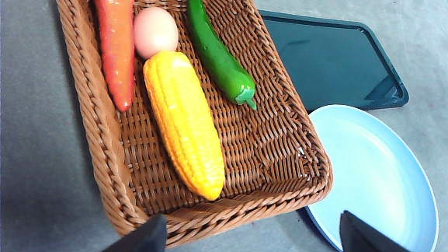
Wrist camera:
Input: For this frame, decide whether the end effector is aligned with the corn at (x=185, y=125) to within 3 centimetres. Return a boolean.
Output: false
Input: How far left or right should I steer the arm to line up with the carrot at (x=116, y=23)?
Output: Best guess: 12.3 centimetres to the left.
Input: Does the green pepper at (x=217, y=52) lie on the left-hand or right-hand side of the gripper?
Output: For the green pepper at (x=217, y=52), it's left.
Input: Distance between end-effector fingertips and the basket at (x=305, y=170)?
Output: The basket at (x=305, y=170) is 21.6 centimetres away.
Input: What's the range from the camera to the corn at (x=185, y=125)?
Output: The corn at (x=185, y=125) sits about 28.6 centimetres away.
Input: Please report the up or down distance, in the wrist camera image, between the gripper's pointing line and the carrot at (x=116, y=23).
Output: Roughly 5.5 centimetres up.
Input: the depth at the green pepper at (x=217, y=52)?
Output: Looks like 36.9 centimetres.
Input: How far is the carrot at (x=116, y=23) beyond where the jaws currently end, along the gripper axis?
Output: Close to 22.3 centimetres.
